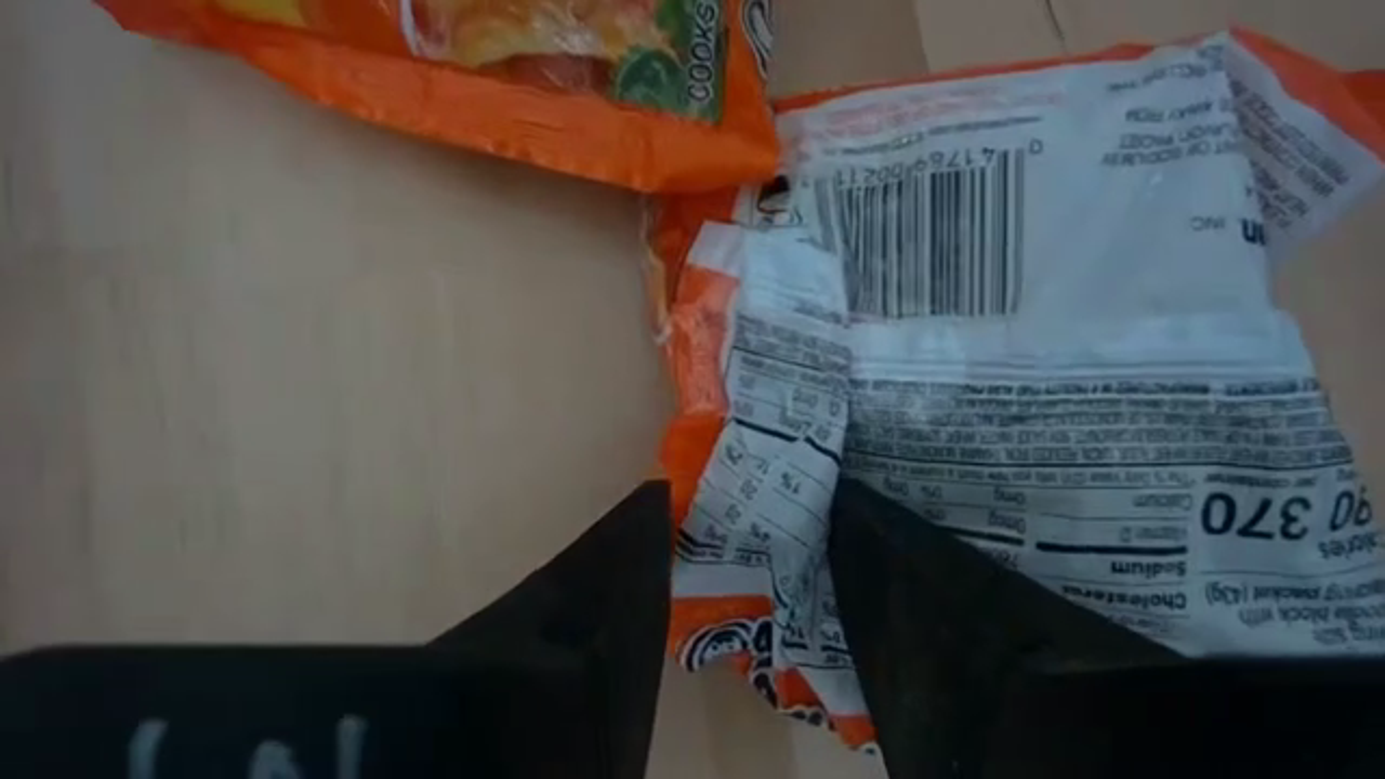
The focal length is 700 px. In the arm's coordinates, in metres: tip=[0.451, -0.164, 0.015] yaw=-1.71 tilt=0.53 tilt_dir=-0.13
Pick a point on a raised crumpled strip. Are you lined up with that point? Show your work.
Raised crumpled strip: at (749, 487)
Where the gripper would land: (762, 518)
Offset right in the image ≈ -0.003 m
Offset up in the image ≈ 0.004 m
Image right, in the arm's axes = (cos(yaw), sin(yaw)) = (cos(-1.71), sin(-1.71)) = (-0.139, -0.990)
Image up, in the arm's axes = (-sin(yaw), cos(yaw)) = (0.990, -0.139)
Move = offset right × image right + offset up × image up = -0.003 × (-0.139, -0.990) + 0.004 × (0.990, -0.139) = (0.004, 0.002) m
New position = tip + move = (0.451, -0.164) + (0.004, 0.002) = (0.455, -0.162) m
Distance to move = √(0.004² + 0.002²) = 0.004 m
Lined up (within 0.02 m)? 0.004 < 0.02, so yes
